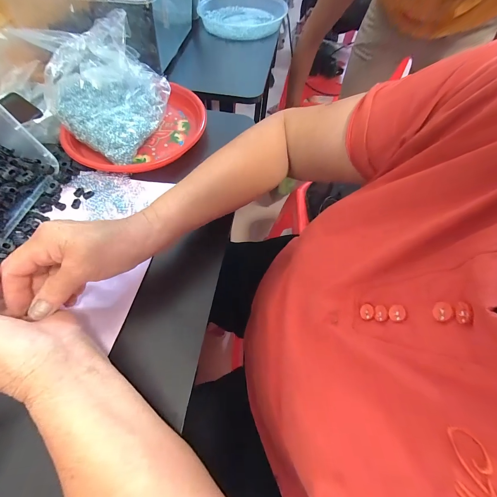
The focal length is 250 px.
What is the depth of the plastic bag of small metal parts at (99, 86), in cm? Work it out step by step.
Opposite edges: (63, 42), (135, 159)
Physical span ~ 22.9 cm
Span in the image = sqrt((135 - 63)**2 + (159 - 42)**2) = 137 px
Distance = focal length * physical span / span in the image = 250 * 22.9 / 137 = 41.8 cm
